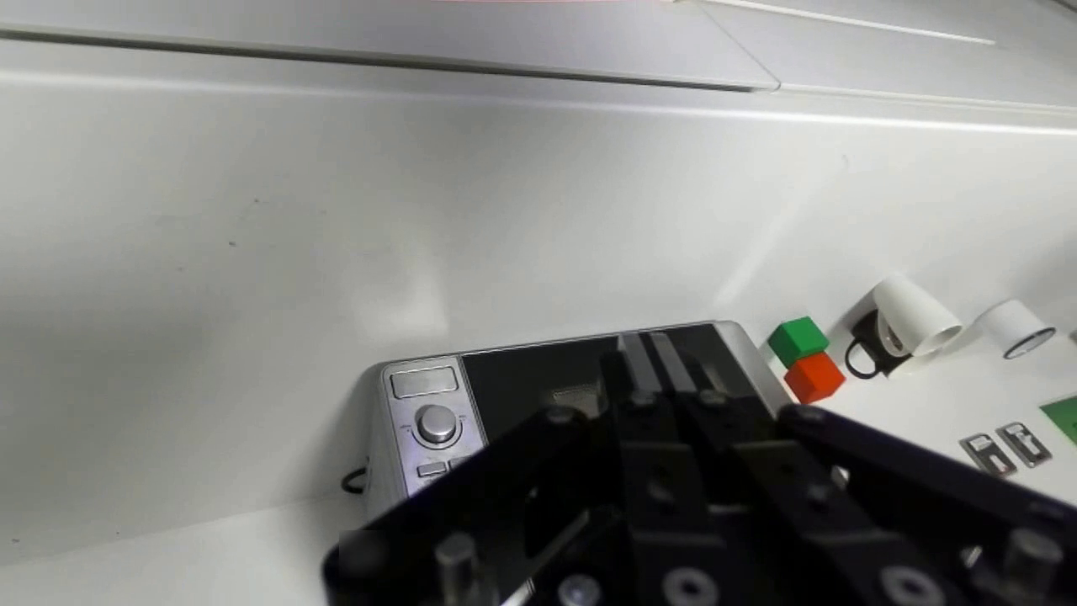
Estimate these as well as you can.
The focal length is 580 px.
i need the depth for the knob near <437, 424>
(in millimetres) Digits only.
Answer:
498
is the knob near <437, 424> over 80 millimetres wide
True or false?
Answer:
False.
